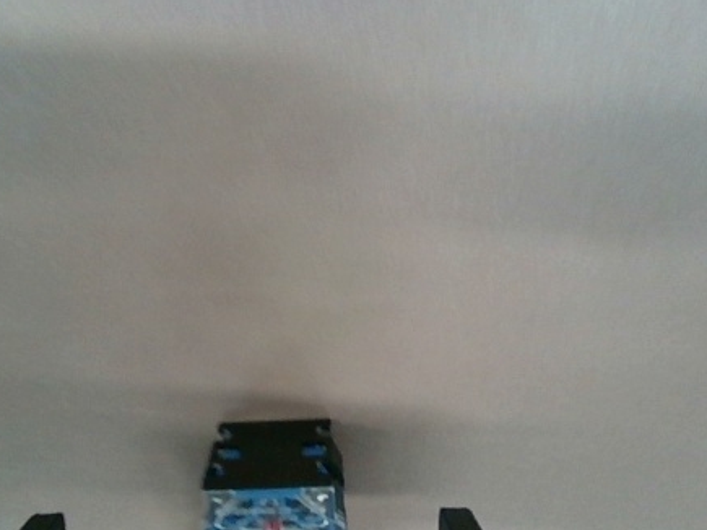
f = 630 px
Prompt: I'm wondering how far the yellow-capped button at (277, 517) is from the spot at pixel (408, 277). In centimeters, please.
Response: 6.9 centimetres

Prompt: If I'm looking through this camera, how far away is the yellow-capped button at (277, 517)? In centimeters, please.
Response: 15.4 centimetres

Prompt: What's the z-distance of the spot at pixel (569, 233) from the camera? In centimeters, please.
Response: 15.9 centimetres

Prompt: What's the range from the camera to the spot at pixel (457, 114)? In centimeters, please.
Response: 14.7 centimetres

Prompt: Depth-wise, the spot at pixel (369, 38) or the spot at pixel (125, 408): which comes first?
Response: The spot at pixel (369, 38)

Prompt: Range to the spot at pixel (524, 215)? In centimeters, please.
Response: 15.7 centimetres

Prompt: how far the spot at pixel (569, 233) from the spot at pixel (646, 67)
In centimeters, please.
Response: 4.0 centimetres

